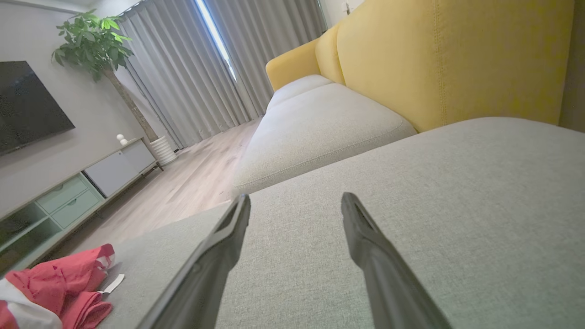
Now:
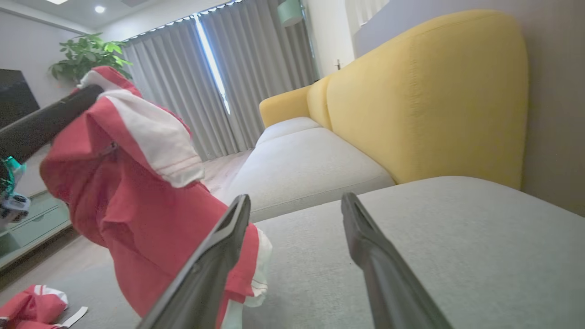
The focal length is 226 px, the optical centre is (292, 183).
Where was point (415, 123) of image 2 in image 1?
[439, 61]
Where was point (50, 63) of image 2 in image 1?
[51, 49]
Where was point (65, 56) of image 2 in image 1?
[64, 40]
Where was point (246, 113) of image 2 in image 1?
[252, 78]
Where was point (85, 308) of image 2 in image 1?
[122, 275]
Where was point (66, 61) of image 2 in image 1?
[67, 45]
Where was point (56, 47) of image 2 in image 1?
[55, 31]
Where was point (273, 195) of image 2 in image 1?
[289, 157]
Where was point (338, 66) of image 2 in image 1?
[347, 12]
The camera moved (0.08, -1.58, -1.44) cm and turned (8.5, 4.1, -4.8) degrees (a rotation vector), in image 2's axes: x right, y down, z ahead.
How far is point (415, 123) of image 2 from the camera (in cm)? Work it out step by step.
In image 1: (439, 61)
Lens distortion: small
Without the rotation = (439, 61) rotated by (-8.5, -4.1, 4.8) degrees = (416, 116)
Parallax in y = 116 - 123 = -7 px, too small to triangulate
Depth ≈ 53.3 cm
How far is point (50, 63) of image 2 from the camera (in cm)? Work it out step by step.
In image 1: (51, 49)
Lens distortion: too large to triangulate
Depth ≈ 232.7 cm
